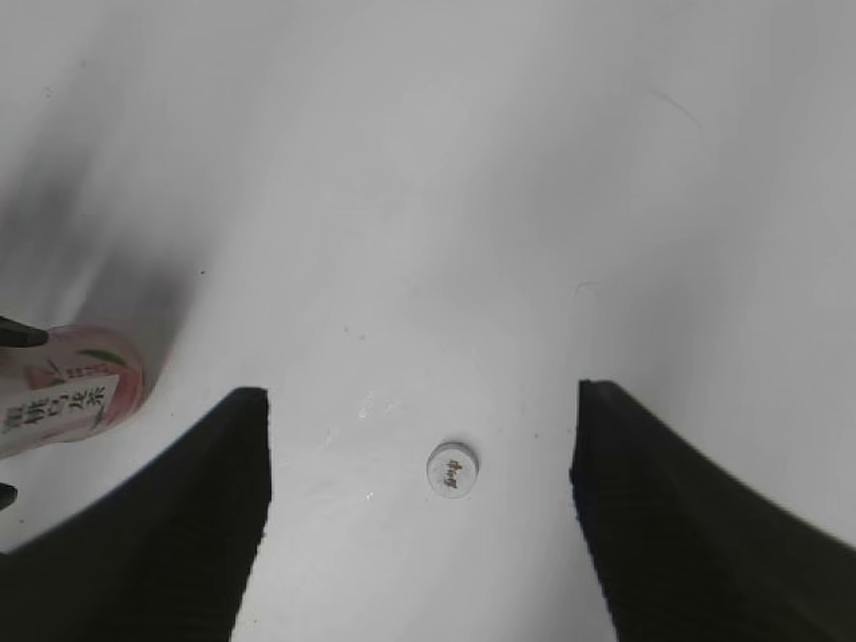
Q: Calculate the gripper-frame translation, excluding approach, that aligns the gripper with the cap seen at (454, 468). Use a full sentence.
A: To point right at the cap seen at (454, 468), I need to shift 0.8 inches right and 7.0 inches down.
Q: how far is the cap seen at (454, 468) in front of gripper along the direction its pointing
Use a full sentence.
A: Counting only the direction the gripper points, the cap seen at (454, 468) is ahead of the jaw tips by 8.3 inches.
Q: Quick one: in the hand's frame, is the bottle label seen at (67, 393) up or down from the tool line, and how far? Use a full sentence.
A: The up/down offset of the bottle label seen at (67, 393) from the tool axis, in the gripper frame, is 4.0 inches down.
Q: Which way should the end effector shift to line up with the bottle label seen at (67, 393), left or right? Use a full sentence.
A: In the photo, the bottle label seen at (67, 393) is found to the left of the gripper.
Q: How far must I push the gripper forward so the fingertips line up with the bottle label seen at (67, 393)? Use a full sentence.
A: Counting only the direction the gripper points, the bottle label seen at (67, 393) is ahead of the jaw tips by 6.9 inches.
